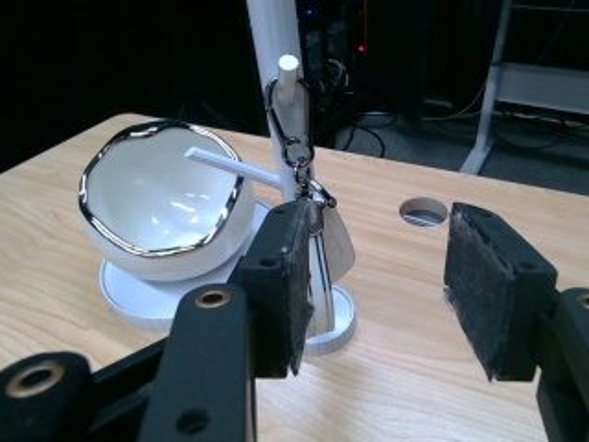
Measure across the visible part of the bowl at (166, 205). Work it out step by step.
Actual span ~ 12.9 cm
Edges: (129, 127), (202, 274)
Span in pixels = sqrt((202 - 129)**2 + (274 - 127)**2) = 164 px
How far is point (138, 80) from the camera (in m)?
1.273
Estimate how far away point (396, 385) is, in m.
0.271
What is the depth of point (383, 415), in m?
0.257
